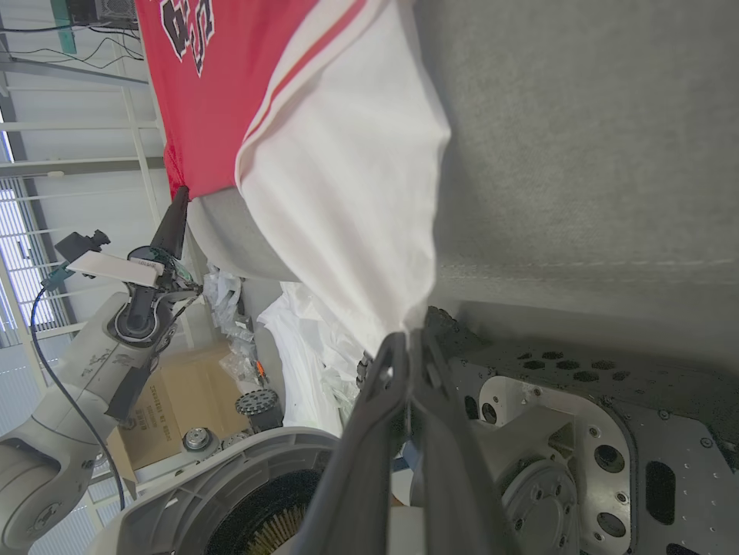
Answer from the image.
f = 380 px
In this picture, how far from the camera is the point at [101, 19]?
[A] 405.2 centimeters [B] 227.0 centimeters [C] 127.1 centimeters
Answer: C
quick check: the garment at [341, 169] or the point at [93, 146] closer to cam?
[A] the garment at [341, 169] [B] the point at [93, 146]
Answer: A
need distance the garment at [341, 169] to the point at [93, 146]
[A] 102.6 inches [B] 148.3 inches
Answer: A
